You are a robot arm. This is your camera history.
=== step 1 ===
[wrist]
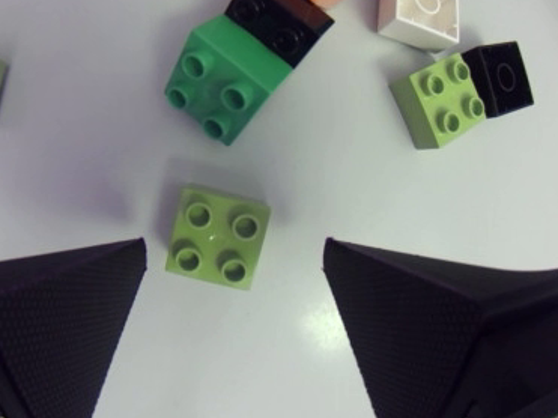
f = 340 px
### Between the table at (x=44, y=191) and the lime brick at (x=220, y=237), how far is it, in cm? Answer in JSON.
{"estimate_cm": 8.1}

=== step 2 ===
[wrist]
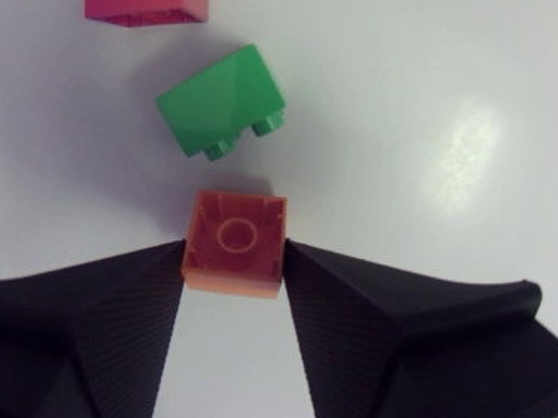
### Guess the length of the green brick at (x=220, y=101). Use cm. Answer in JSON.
{"estimate_cm": 3.1}

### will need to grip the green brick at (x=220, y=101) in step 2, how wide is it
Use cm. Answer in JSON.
{"estimate_cm": 2.0}

